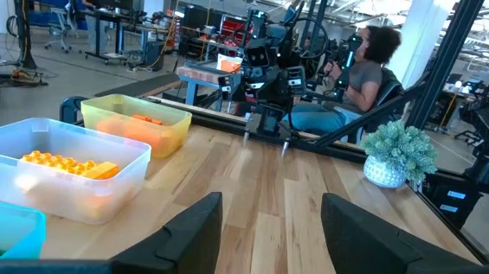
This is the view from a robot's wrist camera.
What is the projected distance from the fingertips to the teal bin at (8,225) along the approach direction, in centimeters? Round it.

11 cm

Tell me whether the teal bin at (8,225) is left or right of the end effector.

left

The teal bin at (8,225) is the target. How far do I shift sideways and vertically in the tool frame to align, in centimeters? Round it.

left: 22 cm, down: 8 cm

